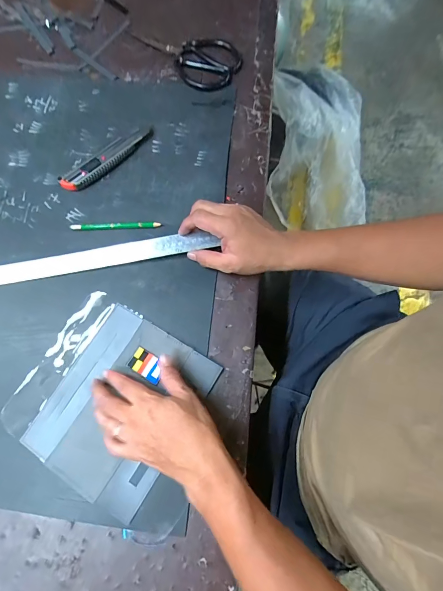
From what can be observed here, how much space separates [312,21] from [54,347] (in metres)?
2.290

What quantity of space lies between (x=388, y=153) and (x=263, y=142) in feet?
4.158

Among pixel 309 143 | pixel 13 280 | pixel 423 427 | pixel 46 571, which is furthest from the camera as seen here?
pixel 309 143

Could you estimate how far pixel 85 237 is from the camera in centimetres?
46.6

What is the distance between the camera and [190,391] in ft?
1.170

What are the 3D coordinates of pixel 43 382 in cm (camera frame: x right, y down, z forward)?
(-24.3, 11.9, 40.2)

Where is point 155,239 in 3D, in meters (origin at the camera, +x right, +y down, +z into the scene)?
(-0.099, -0.081, 0.455)

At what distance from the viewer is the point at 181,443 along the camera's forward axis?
1.015 feet

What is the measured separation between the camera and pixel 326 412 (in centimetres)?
35.7

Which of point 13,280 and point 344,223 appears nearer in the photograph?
point 13,280

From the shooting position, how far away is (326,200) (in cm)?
133.5

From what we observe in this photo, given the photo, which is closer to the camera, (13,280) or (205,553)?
(205,553)

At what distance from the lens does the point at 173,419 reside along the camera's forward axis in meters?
0.318

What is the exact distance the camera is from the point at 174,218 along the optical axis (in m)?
0.473

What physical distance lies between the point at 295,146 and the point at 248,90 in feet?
2.603

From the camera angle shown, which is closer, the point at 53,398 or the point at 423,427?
the point at 423,427

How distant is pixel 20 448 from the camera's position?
371 millimetres

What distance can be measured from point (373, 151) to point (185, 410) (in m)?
1.556

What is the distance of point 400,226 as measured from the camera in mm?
408

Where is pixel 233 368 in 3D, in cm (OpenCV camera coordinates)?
(1.5, 10.0, 41.8)

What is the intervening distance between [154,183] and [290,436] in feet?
1.452

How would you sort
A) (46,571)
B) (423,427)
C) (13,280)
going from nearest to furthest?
1. (423,427)
2. (46,571)
3. (13,280)

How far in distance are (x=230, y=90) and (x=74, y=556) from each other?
0.716 metres
